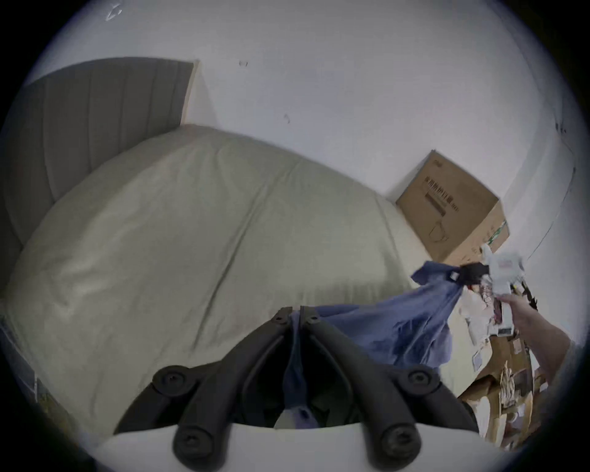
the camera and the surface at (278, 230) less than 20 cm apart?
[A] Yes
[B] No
[B]

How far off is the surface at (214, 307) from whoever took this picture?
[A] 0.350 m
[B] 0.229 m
[B]

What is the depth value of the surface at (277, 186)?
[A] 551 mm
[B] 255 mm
[A]

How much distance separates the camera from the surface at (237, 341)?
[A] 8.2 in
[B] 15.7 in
[A]

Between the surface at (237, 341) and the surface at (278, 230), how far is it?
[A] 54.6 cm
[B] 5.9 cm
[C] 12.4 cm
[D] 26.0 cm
[D]

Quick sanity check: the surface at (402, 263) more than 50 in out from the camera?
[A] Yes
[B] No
[B]

